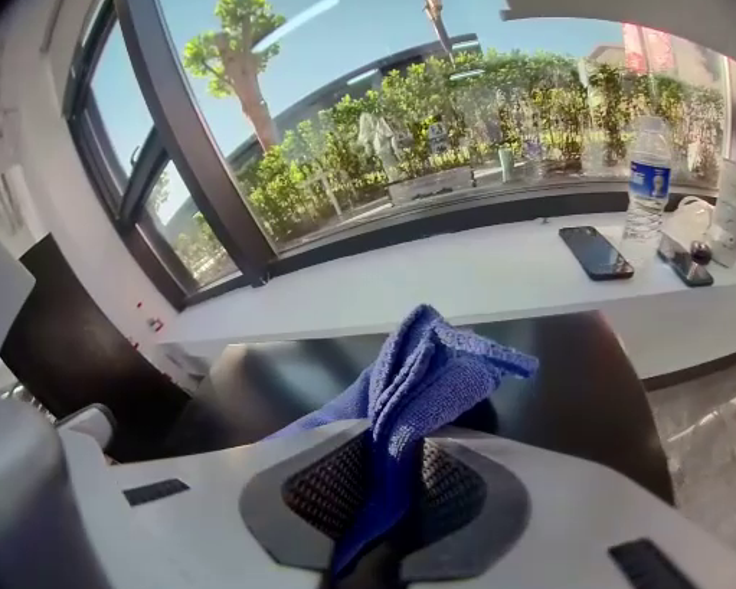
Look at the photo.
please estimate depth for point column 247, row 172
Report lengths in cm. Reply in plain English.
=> About 64.7 centimetres.
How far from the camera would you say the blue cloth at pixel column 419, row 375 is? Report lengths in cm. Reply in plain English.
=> It's 8.9 centimetres away.
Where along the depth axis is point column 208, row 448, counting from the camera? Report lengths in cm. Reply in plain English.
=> Close to 15.3 centimetres.
